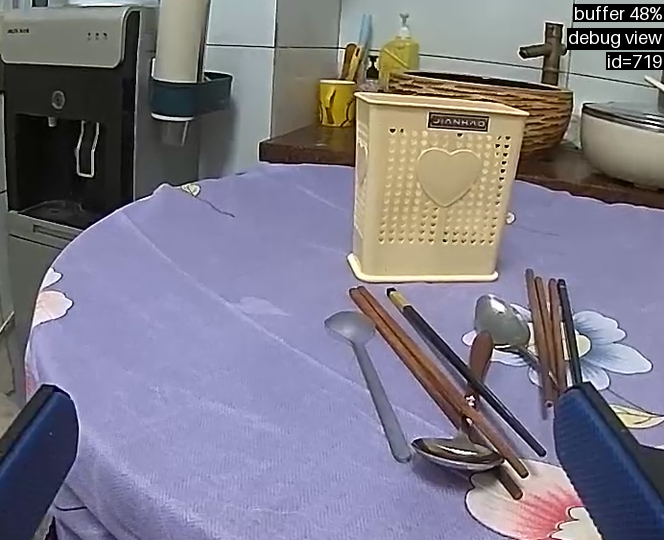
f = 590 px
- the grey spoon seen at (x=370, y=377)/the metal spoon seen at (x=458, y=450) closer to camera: the metal spoon
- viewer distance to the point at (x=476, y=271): 52.4 centimeters
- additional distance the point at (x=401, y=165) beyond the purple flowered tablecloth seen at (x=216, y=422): 15.9 centimeters
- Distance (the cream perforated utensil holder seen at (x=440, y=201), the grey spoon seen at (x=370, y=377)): 18.8 centimeters
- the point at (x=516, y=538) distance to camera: 23.9 centimeters
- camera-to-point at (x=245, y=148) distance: 119.7 centimeters
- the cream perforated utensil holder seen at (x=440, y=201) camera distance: 48.9 centimeters
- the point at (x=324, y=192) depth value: 75.4 centimeters
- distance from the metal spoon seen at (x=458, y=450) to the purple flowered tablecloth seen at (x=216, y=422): 12.9 centimeters
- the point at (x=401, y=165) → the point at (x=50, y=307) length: 29.9 centimeters
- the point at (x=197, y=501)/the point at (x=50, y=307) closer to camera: the point at (x=197, y=501)
